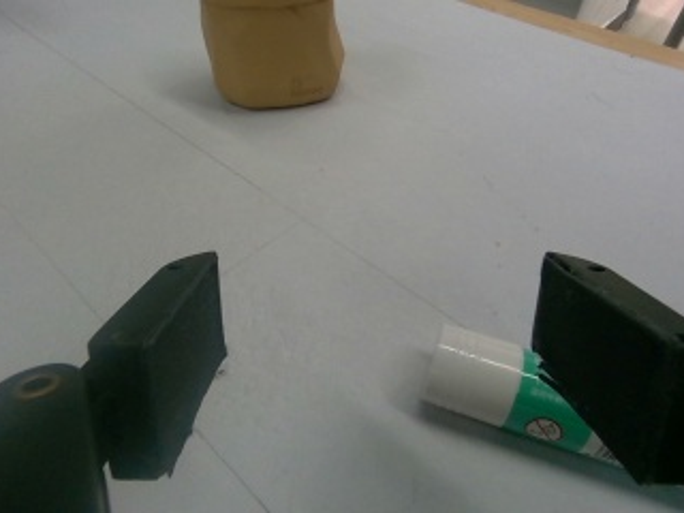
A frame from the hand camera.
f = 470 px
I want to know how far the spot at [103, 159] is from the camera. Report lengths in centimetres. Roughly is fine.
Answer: 24 cm
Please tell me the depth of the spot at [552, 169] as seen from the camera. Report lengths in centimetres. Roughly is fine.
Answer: 25 cm
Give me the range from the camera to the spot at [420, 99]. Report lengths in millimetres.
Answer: 295 mm
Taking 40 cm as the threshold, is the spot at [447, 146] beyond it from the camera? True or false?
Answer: false
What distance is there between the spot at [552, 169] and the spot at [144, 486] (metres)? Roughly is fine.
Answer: 0.24 m
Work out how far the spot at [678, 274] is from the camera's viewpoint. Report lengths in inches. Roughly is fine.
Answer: 8 in
